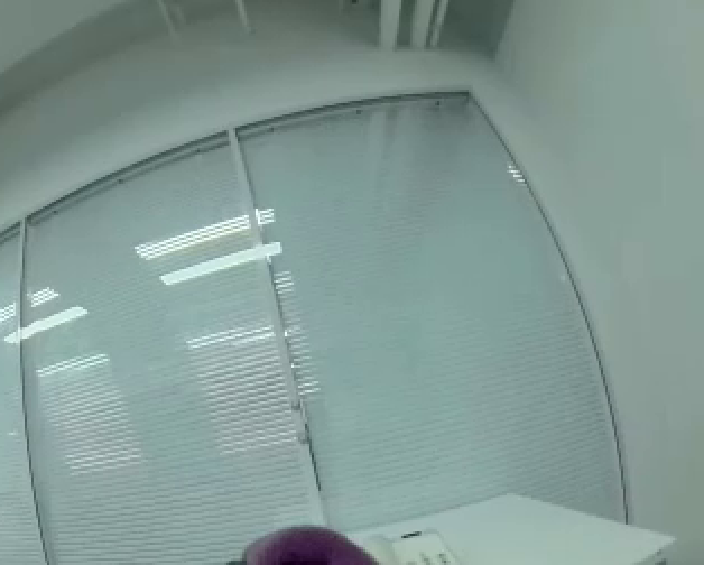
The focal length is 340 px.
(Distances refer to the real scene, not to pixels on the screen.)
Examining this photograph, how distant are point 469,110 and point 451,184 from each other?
45.0cm

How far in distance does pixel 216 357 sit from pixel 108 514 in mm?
691

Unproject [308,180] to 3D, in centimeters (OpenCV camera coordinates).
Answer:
(-15.3, -38.8, 131.7)

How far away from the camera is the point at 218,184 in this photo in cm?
129.7

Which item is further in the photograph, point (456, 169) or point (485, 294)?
point (456, 169)

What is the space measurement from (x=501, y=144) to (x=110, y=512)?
205.8cm

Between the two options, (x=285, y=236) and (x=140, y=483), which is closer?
(x=140, y=483)

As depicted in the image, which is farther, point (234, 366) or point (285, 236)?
point (285, 236)

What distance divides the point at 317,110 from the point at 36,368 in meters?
1.56

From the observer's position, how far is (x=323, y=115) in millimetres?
1456

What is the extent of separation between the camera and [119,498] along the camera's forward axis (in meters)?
0.78

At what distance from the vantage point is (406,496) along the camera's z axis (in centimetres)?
90.8

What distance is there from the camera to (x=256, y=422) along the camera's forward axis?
948mm

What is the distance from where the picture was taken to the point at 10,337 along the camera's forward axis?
96.4 cm

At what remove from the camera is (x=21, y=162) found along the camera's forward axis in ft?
4.38

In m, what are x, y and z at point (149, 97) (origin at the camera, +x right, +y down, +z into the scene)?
(-0.914, -0.982, 1.479)

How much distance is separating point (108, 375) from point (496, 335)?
1.35 m

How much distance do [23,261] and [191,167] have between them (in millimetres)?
882

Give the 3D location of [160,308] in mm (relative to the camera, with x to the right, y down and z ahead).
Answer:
(-665, 62, 1072)

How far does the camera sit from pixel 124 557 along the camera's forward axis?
0.70 meters

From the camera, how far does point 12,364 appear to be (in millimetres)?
918
